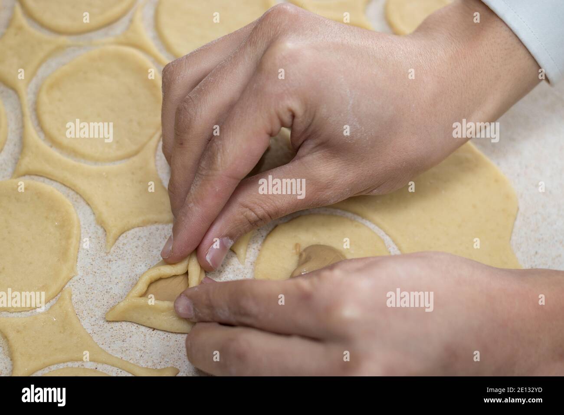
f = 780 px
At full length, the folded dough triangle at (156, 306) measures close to fifty millimetres.
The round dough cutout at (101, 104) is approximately sixty-nine millimetres in width.
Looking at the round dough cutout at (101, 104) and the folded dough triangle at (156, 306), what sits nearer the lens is the folded dough triangle.
